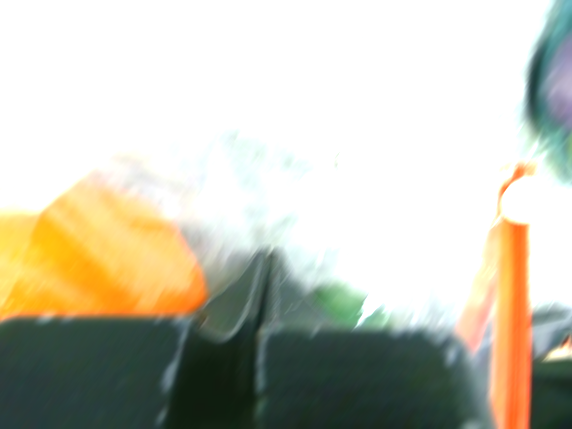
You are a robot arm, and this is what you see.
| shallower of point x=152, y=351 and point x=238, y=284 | point x=152, y=351 |
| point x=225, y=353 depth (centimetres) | 4.5 |
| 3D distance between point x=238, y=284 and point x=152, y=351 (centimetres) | 7.2 |
